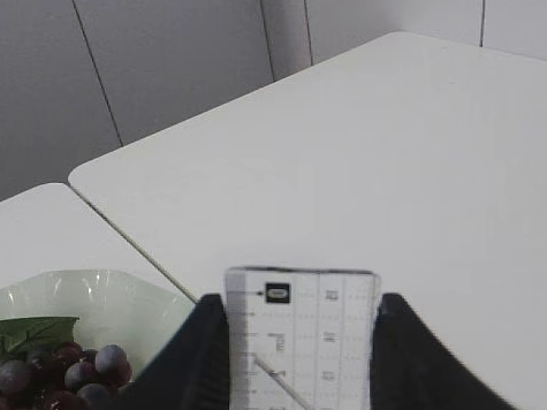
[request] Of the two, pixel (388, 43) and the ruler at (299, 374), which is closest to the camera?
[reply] the ruler at (299, 374)
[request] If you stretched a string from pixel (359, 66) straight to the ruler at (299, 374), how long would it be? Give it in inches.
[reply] about 31.9in
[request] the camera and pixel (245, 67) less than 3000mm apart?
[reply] yes
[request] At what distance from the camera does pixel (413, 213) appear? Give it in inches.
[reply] about 20.9in
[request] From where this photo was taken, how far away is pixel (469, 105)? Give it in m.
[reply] about 0.704m
